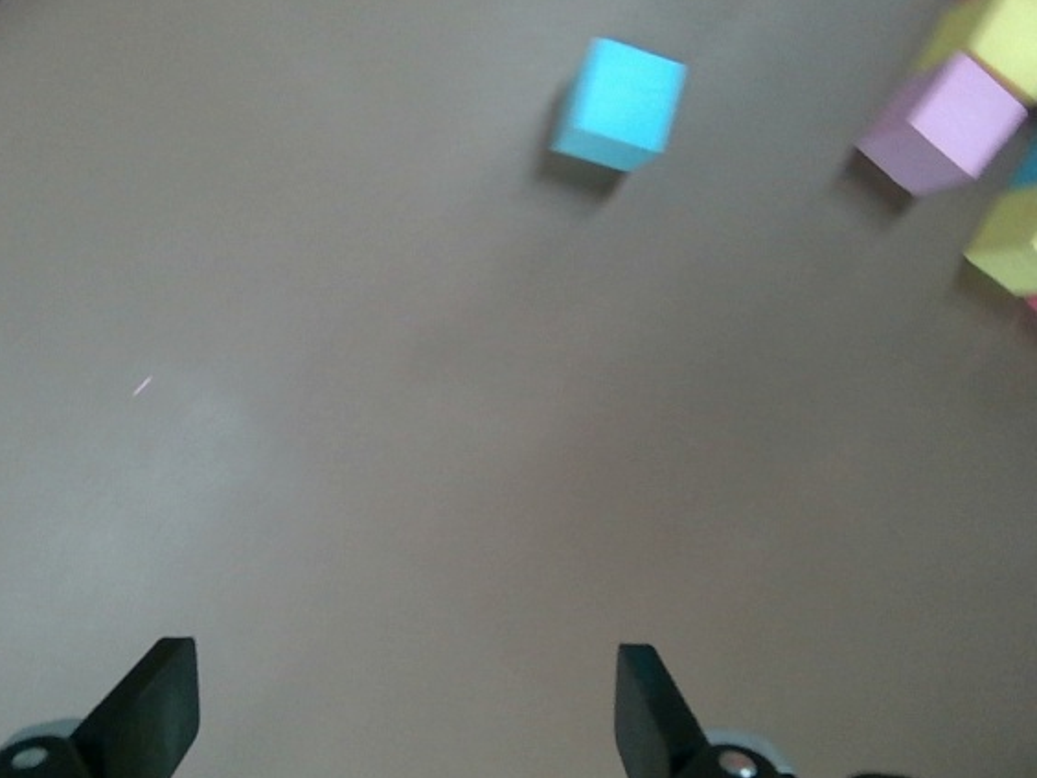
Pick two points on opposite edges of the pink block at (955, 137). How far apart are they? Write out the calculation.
Actual span ≈ 8.1 cm
Opposite edges: (900, 91), (986, 163)
Span in the image = √((986 − 900)² + (163 − 91)²) = 112 px
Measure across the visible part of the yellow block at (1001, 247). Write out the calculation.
Actual span ≈ 6.9 cm
Opposite edges: (1001, 197), (1001, 284)
Span in the image = 284 − 197 = 87 px
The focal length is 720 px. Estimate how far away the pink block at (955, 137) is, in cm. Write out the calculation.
Depth = focal length × actual span ÷ span in the image = 720 × 8.1 ÷ 112 = 52.1 cm
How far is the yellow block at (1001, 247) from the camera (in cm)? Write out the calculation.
Depth = focal length × actual span ÷ span in the image = 720 × 6.9 ÷ 87 = 57.1 cm
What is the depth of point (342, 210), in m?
0.512
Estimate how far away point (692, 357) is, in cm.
55.2
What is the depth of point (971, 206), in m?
0.564
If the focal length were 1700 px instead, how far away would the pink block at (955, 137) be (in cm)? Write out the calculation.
Depth = focal length × actual span ÷ span in the image = 1700 × 8.1 ÷ 112 = 122.9 cm
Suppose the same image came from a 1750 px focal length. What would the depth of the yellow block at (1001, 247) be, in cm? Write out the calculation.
Depth = focal length × actual span ÷ span in the image = 1750 × 6.9 ÷ 87 = 138.8 cm
